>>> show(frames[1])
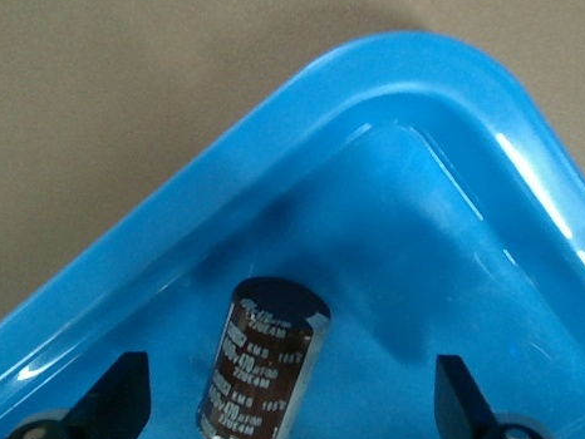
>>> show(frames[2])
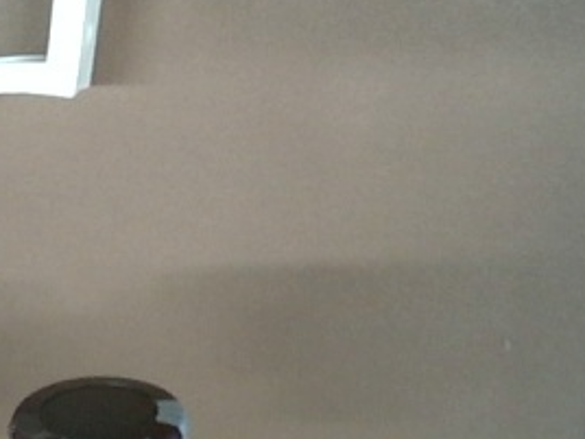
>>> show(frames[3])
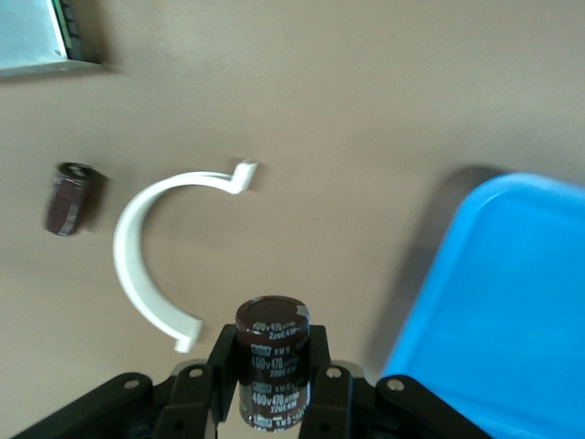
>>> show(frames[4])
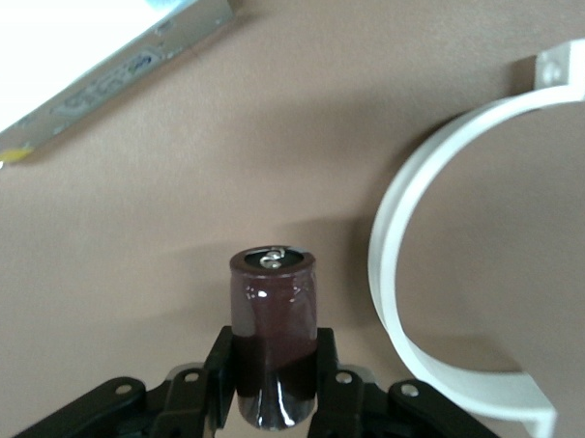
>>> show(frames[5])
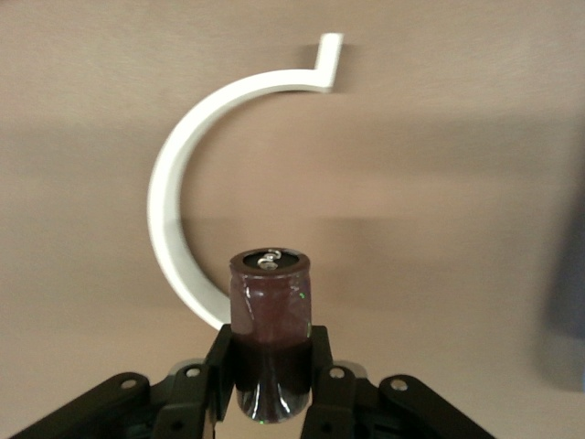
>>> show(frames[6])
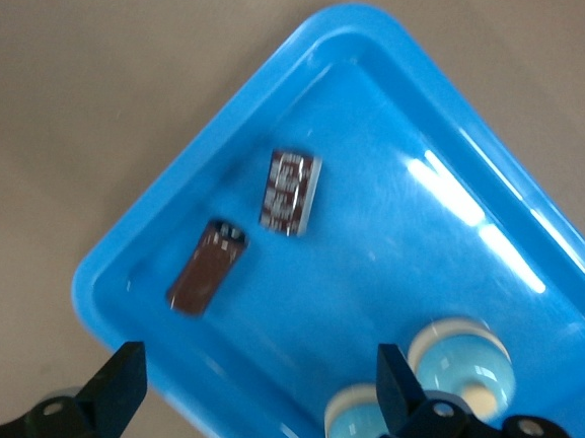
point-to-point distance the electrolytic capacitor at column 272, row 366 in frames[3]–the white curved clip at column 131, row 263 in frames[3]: 9.6 inches
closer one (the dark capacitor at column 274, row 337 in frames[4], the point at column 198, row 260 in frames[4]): The dark capacitor at column 274, row 337 in frames[4]
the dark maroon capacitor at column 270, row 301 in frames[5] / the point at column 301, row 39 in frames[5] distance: 5.6 inches
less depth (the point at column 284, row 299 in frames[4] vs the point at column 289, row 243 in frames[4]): The point at column 284, row 299 in frames[4]
